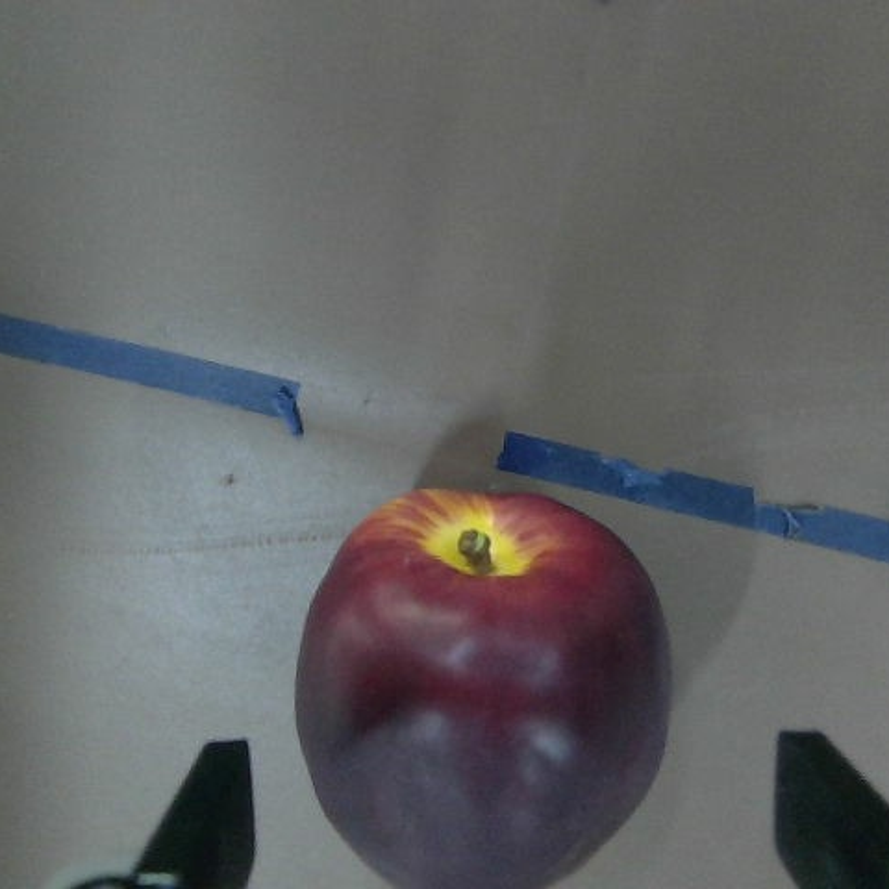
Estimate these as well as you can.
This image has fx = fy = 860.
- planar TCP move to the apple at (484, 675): Left by 0.5cm, up by 1.8cm
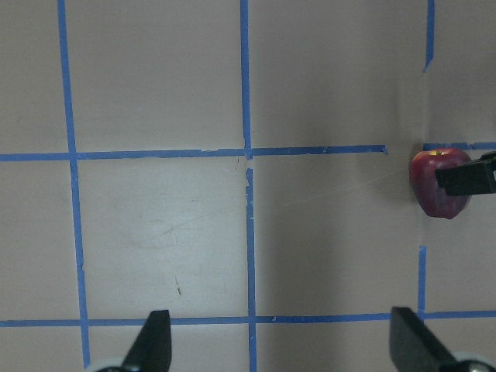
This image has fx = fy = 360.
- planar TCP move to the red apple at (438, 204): Right by 21.3cm, up by 0.5cm
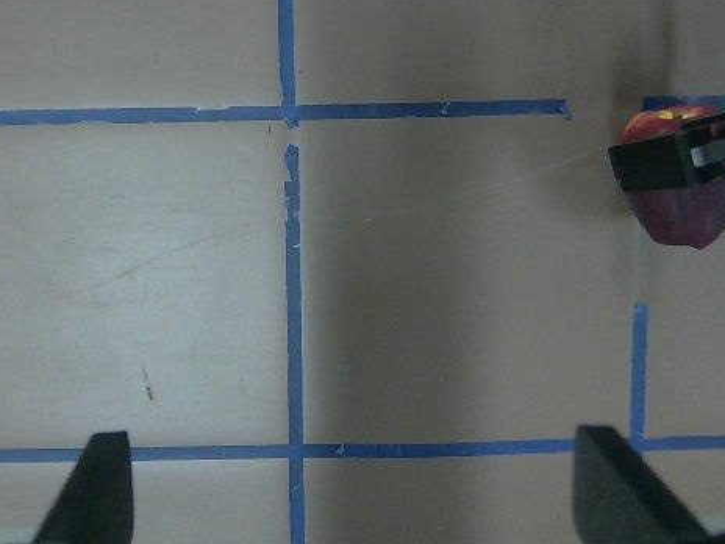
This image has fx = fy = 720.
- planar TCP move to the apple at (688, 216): Right by 22.0cm, up by 0.8cm
